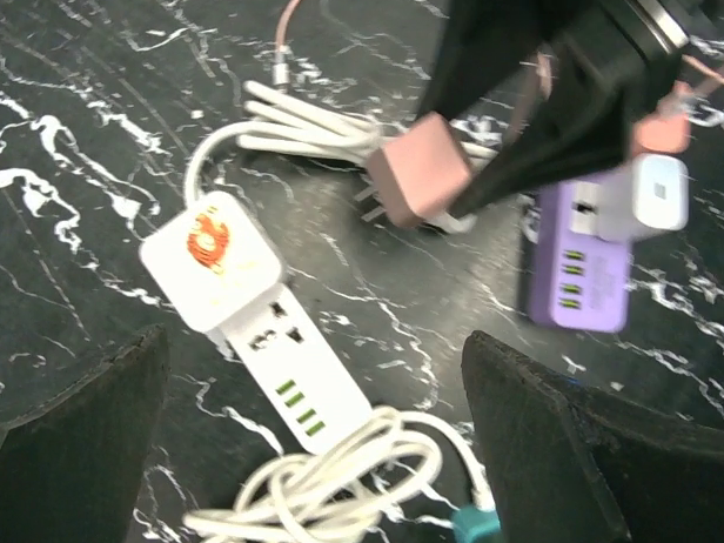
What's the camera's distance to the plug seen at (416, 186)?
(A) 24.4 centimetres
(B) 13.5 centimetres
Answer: A
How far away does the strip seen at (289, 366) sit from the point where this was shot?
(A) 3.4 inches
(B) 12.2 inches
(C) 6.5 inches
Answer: B
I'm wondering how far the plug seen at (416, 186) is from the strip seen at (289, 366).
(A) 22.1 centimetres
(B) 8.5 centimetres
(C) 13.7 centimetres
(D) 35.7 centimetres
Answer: C
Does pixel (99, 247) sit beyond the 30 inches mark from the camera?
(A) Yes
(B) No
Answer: B
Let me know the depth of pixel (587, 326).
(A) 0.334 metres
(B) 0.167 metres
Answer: A
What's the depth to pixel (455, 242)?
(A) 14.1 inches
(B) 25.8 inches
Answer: A
